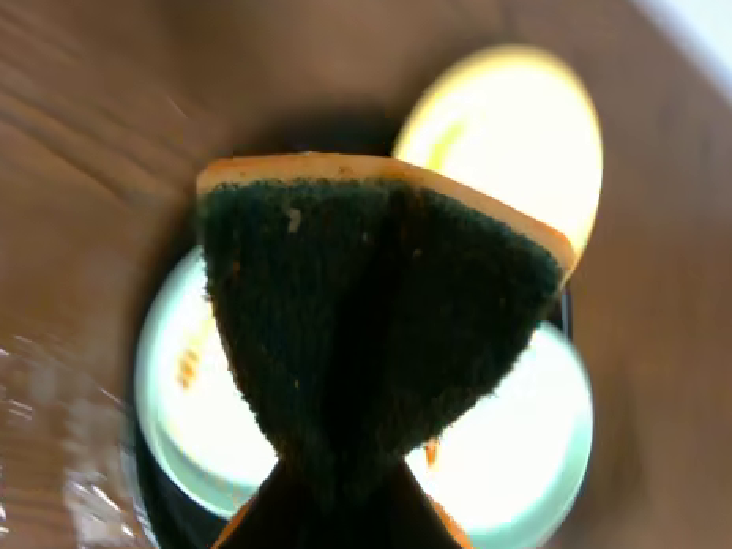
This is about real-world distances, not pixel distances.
distance the point at (611, 535) to the point at (84, 30)	64 cm
distance the point at (563, 347) to the point at (623, 65)	28 cm
distance the point at (535, 371) to the point at (609, 327)	13 cm
